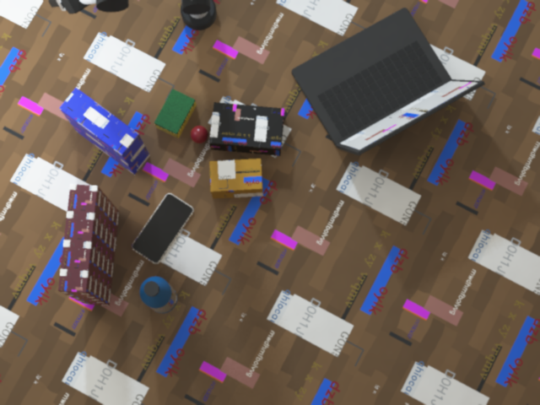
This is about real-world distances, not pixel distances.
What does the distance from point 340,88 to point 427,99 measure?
20.3 centimetres

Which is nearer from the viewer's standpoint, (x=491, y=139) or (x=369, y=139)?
(x=369, y=139)

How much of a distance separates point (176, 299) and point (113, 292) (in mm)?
142

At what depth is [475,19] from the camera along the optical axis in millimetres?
2357

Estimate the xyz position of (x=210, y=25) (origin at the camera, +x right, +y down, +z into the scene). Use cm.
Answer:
(-13.7, -40.7, 235.3)

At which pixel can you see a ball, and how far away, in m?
[199,134], 2.270 m

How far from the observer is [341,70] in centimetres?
232.4

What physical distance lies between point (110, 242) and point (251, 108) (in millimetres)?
427

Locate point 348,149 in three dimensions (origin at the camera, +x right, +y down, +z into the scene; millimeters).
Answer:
(168, -112, 2175)

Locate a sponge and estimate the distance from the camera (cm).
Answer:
(175, 113), 228.0 cm

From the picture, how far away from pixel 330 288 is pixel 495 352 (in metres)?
0.38

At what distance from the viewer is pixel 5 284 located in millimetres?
2250

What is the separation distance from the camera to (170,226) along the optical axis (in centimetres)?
226.3

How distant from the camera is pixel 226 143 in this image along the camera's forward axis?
2.24m

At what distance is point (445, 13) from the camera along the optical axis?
2.36 meters

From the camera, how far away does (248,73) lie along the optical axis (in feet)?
7.67

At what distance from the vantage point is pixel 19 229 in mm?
2273

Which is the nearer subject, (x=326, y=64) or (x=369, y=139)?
(x=369, y=139)
